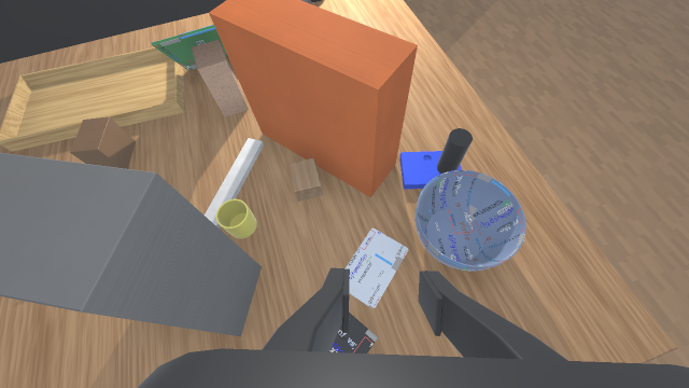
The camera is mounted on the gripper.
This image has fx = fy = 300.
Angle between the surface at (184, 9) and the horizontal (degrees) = 90
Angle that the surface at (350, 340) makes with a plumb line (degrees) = 90
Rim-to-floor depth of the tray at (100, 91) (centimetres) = 2.3
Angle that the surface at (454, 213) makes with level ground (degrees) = 2
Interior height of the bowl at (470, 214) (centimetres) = 5.8
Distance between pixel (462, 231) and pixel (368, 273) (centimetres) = 13.1
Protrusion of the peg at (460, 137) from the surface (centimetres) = 6.6
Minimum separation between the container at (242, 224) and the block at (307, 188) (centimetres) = 6.0
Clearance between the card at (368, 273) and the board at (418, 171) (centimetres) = 7.2
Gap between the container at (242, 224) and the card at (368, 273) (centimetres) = 12.8
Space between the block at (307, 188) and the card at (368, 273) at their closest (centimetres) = 8.2
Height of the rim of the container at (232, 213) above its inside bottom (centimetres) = 3.6
